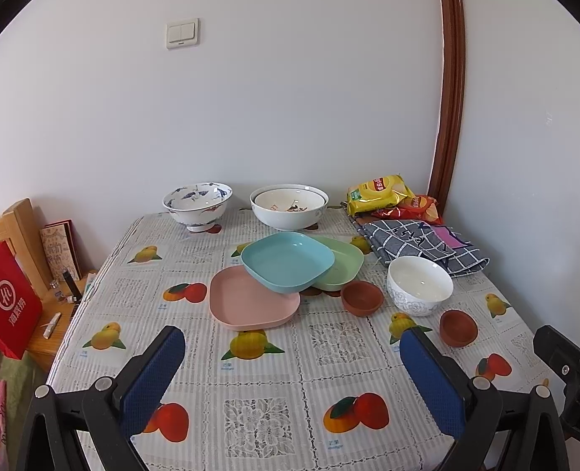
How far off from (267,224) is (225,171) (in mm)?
225

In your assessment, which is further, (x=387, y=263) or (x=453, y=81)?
(x=453, y=81)

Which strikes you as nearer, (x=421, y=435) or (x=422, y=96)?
(x=421, y=435)

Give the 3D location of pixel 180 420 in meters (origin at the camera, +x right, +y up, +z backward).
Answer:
(-0.134, -0.218, -0.229)

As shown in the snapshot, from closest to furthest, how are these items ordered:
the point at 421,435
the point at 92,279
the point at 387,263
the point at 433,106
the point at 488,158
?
the point at 421,435, the point at 387,263, the point at 488,158, the point at 92,279, the point at 433,106

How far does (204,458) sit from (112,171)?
767mm

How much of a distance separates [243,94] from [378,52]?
0.408 meters

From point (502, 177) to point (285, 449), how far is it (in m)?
0.780

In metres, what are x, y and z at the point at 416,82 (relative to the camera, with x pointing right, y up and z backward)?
(0.391, 0.490, -0.633)

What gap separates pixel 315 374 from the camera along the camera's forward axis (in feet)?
0.992

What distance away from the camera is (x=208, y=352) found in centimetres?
32.5

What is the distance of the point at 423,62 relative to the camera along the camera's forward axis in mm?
597

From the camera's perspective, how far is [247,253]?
448 millimetres

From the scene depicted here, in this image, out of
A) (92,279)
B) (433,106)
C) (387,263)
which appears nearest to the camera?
(387,263)

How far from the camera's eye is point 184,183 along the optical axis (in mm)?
695

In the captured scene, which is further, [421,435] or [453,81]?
[453,81]

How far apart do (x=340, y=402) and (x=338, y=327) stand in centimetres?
12.7

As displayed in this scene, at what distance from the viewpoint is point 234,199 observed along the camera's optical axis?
74.3 cm

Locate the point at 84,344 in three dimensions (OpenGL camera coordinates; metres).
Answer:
(-0.343, -0.171, -0.295)

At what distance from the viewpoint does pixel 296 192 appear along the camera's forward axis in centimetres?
71.9

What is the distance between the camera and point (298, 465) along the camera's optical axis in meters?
0.194

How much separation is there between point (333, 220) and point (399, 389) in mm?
477

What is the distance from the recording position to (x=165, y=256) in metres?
0.522
